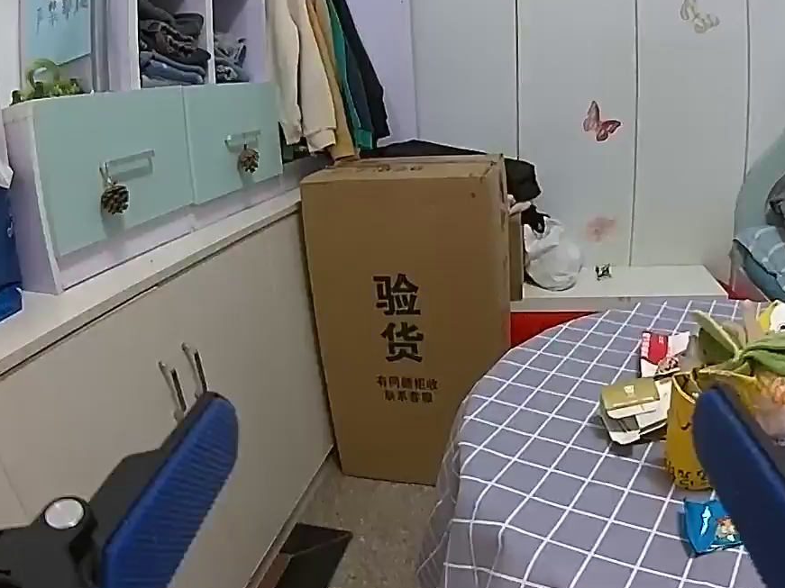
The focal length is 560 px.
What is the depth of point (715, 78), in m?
1.672
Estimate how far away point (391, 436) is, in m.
1.373
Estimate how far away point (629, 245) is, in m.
1.869
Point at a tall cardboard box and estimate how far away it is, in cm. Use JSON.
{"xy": [405, 239], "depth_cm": 122.4}
